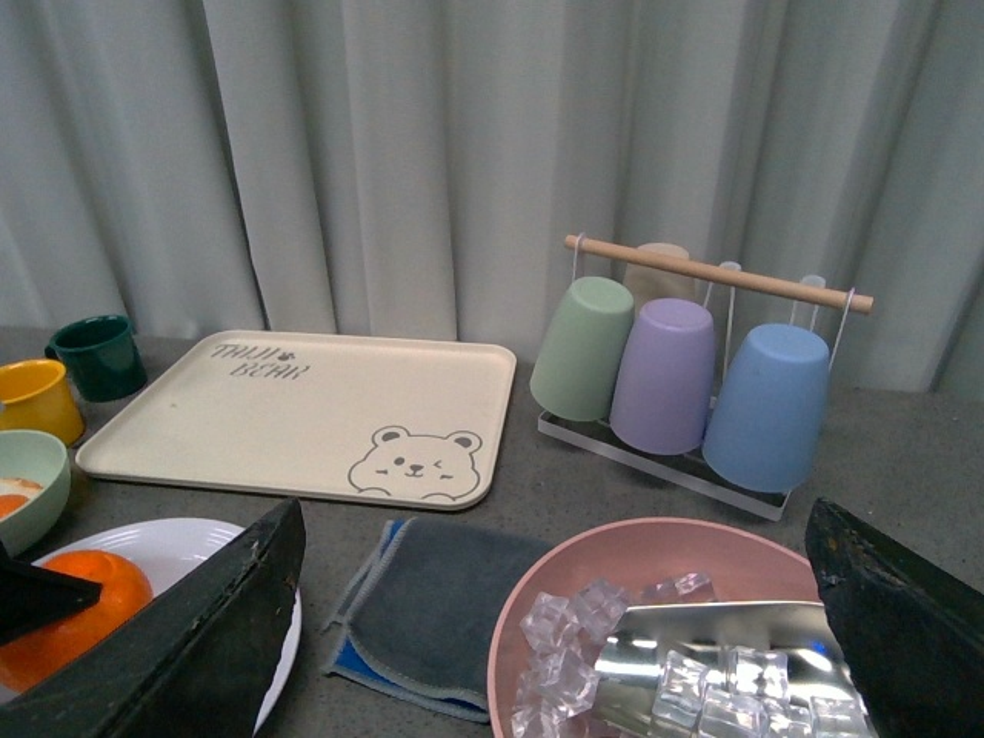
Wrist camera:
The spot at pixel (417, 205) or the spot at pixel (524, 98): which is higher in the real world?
the spot at pixel (524, 98)
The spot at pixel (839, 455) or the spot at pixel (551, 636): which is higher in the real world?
the spot at pixel (551, 636)
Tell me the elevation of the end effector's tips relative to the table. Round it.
28 centimetres
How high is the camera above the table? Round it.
35 centimetres
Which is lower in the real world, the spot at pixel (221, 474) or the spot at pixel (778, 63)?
the spot at pixel (221, 474)
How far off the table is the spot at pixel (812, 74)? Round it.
31 centimetres
